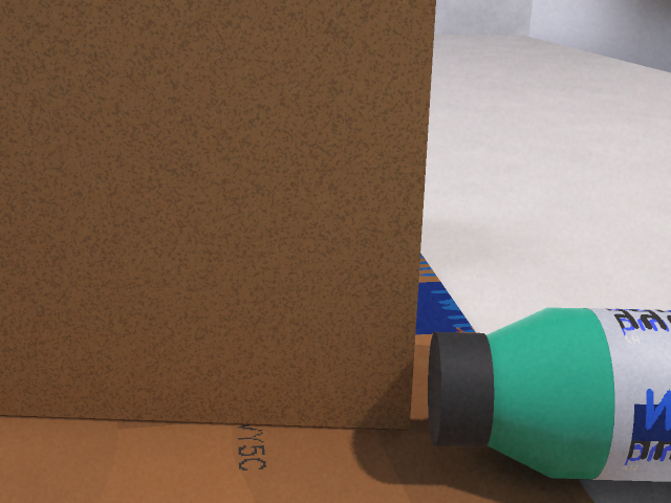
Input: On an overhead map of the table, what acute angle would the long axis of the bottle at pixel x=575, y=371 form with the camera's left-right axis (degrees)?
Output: 1°
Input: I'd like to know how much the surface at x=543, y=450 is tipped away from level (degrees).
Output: 76°
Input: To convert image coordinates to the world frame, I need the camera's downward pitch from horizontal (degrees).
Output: 21°
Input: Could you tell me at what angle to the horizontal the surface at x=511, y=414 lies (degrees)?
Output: 82°
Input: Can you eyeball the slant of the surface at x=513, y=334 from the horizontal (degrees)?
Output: 26°
